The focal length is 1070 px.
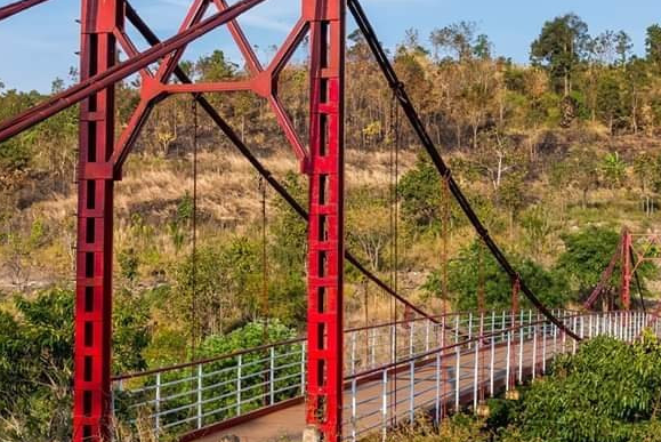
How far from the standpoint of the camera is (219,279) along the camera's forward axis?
26698 mm

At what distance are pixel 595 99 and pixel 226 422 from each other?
47.3 metres

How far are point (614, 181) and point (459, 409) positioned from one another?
35.1 meters

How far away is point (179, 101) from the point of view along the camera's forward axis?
1980 inches

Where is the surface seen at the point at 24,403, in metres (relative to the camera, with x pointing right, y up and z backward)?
(-4.40, -2.63, -15.39)

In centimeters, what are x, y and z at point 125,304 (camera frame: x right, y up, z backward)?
(-411, -167, -2141)

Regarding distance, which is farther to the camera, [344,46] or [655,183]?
[655,183]

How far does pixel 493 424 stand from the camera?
15.7 meters

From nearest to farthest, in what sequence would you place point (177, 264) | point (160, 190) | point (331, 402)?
point (331, 402)
point (177, 264)
point (160, 190)

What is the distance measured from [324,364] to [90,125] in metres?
3.41

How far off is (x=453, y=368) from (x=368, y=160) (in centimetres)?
2640

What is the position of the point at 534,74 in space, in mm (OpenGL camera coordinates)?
(11811, 8439, -61549)

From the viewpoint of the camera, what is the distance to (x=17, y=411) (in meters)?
14.8

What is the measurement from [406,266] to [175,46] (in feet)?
85.7

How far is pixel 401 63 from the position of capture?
186 feet

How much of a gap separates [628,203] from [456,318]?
1876 cm

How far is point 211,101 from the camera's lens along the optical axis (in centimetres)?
5102

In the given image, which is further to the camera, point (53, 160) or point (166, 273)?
point (53, 160)

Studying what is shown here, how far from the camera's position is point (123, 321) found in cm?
1855

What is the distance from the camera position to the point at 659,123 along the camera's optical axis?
2160 inches

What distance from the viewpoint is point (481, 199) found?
38509 mm

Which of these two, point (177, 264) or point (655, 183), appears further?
point (655, 183)

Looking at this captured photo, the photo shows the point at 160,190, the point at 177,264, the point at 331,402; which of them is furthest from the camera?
the point at 160,190
